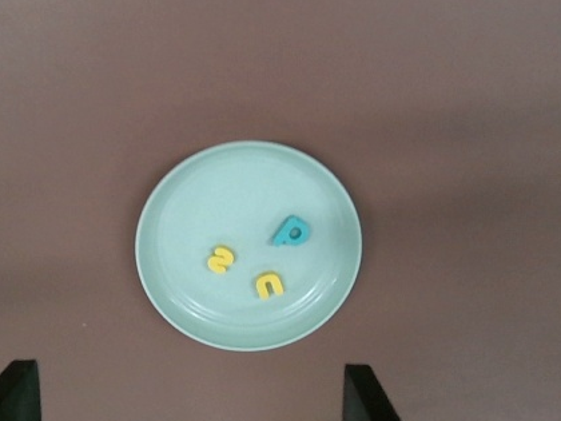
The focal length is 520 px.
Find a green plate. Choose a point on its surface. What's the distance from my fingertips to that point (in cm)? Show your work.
Where the fingertips would meet: at (196, 374), depth ≈ 16.4 cm
Green plate: at (229, 197), depth ≈ 46.1 cm
Ahead = object depth − fingertip depth = 46.1 − 16.4 = 29.7 cm
Right of the fingertips ≈ 1.0 cm
Down from the fingertips ≈ -5.0 cm
Straight-line distance = √(ahead² + right² + down²) = √(29.7² + 1.0² + (-5.0)²) = 30.1 cm
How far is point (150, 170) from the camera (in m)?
0.456
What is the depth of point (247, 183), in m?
0.457
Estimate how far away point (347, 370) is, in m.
0.137
